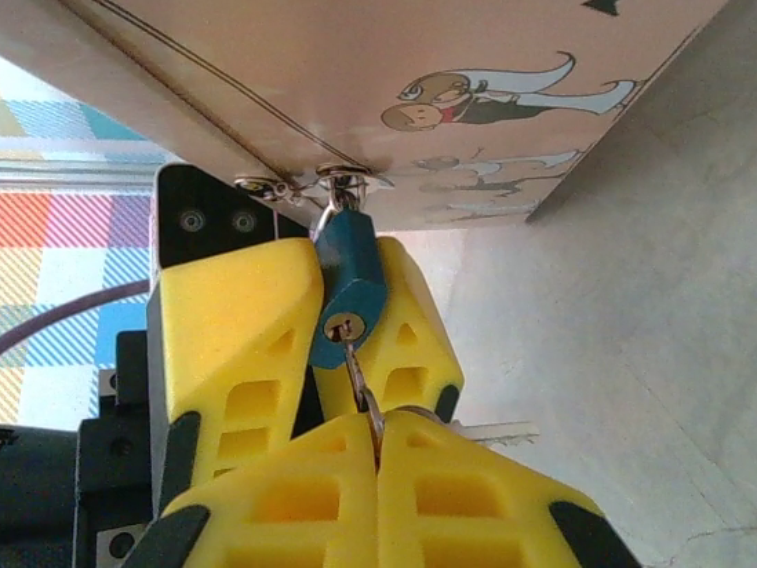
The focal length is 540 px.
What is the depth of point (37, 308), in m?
0.764
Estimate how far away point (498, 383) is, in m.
0.260
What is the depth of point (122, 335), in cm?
15.9
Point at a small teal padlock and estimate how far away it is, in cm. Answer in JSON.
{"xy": [348, 250], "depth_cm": 10.2}
